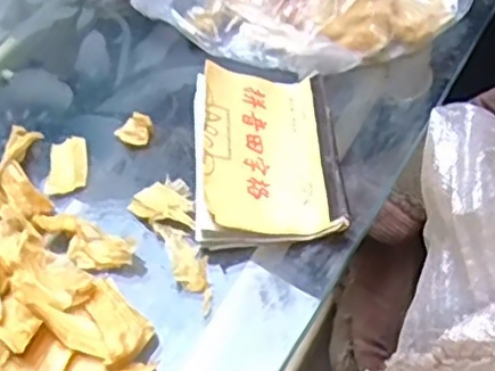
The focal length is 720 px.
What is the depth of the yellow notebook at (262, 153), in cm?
47.7
